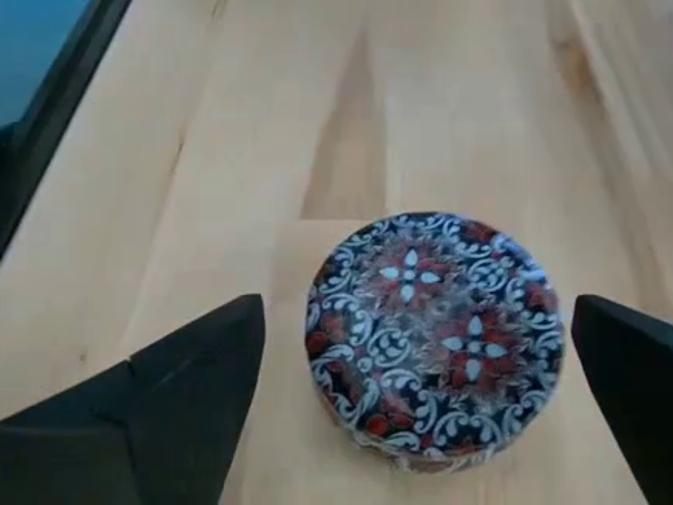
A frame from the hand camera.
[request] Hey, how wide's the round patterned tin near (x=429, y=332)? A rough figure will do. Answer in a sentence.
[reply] To grasp the round patterned tin near (x=429, y=332), the gripper must open about 57 mm.
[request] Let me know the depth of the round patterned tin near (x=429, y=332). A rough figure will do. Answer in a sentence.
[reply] In this image, the depth of the round patterned tin near (x=429, y=332) is roughly 109 mm.
